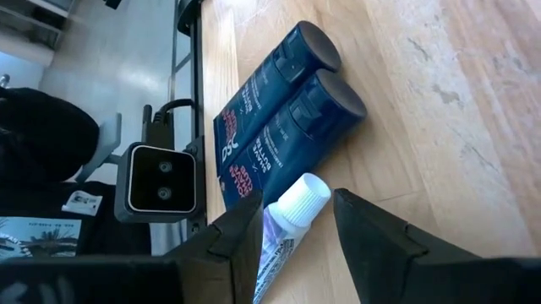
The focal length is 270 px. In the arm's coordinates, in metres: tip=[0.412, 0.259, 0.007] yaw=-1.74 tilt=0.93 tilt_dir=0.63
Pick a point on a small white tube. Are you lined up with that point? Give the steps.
Small white tube: pixel (283, 228)
Spot straight below the gripper: (305, 200)
Gap right in the picture ≈ -0.010 m
Gap up in the picture ≈ -0.011 m
Picture right, in the arm's axes = (cos(yaw), sin(yaw)) = (cos(-1.74), sin(-1.74)) = (-0.168, -0.986)
Picture up, in the arm's axes = (-sin(yaw), cos(yaw)) = (0.986, -0.168)
Move = gap right · picture right + gap up · picture up = -0.010 · (-0.168, -0.986) + (-0.011) · (0.986, -0.168) = (-0.009, 0.012) m
New position = tip + move = (0.412, 0.259) + (-0.009, 0.012) = (0.403, 0.271) m
Distance to move = √((-0.009)² + 0.012²) = 0.015 m
Lined up (within 0.02 m)? 0.015 < 0.02, so yes
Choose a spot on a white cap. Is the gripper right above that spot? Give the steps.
White cap: pixel (306, 196)
Spot straight below the gripper: (305, 200)
Gap right in the picture ≈ 0.001 m
Gap up in the picture ≈ 0.002 m
Picture right, in the arm's axes = (cos(yaw), sin(yaw)) = (cos(-1.74), sin(-1.74)) = (-0.168, -0.986)
Picture up, in the arm's axes = (-sin(yaw), cos(yaw)) = (0.986, -0.168)
Move = gap right · picture right + gap up · picture up = 0.001 · (-0.168, -0.986) + 0.002 · (0.986, -0.168) = (0.002, -0.001) m
New position = tip + move = (0.412, 0.259) + (0.002, -0.001) = (0.414, 0.258) m
Distance to move = √(0.002² + (-0.001)²) = 0.002 m
Lined up (within 0.02 m)? 0.002 < 0.02, so yes
